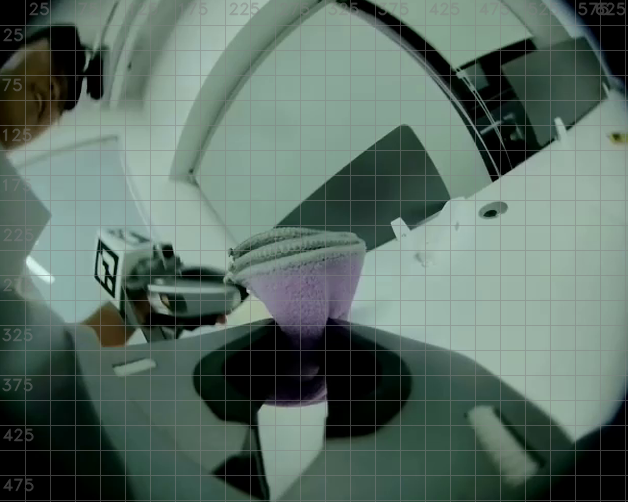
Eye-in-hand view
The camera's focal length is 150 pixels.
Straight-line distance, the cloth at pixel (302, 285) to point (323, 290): 12 mm.
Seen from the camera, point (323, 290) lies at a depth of 85 mm.
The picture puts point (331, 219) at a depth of 472 mm.
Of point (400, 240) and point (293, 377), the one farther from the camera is point (400, 240).
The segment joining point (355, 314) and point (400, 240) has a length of 243 mm.
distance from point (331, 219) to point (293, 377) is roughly 429 mm
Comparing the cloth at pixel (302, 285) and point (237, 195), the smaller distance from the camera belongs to the cloth at pixel (302, 285).
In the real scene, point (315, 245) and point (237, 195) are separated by 955 mm, point to point.
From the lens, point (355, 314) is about 299 mm away.
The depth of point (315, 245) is 88 mm.
